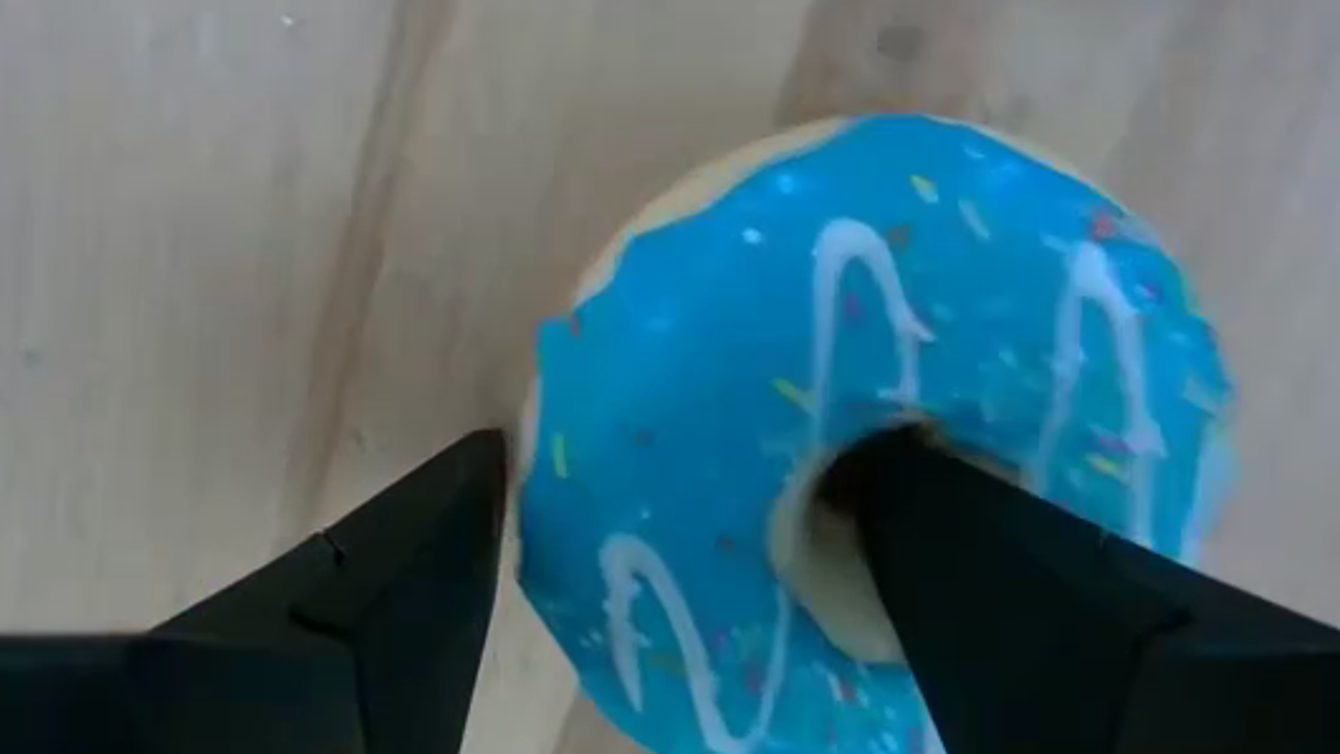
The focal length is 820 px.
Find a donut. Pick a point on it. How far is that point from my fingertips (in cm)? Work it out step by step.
Where the fingertips would meet: at (676, 458), depth ~ 11.0 cm
Donut: at (878, 277), depth ~ 8.1 cm
Forward = object depth - fingertip depth = 8.1 - 11.0 = -2.9 cm
Right of the fingertips ~ 1.7 cm
Down from the fingertips ~ -2.3 cm
Straight-line distance = sqrt(forward**2 + right**2 + down**2) = sqrt((-2.9)**2 + 1.7**2 + (-2.3)**2) = 4.1 cm
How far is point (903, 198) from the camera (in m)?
0.081
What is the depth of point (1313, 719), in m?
0.045
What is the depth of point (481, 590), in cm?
9.2
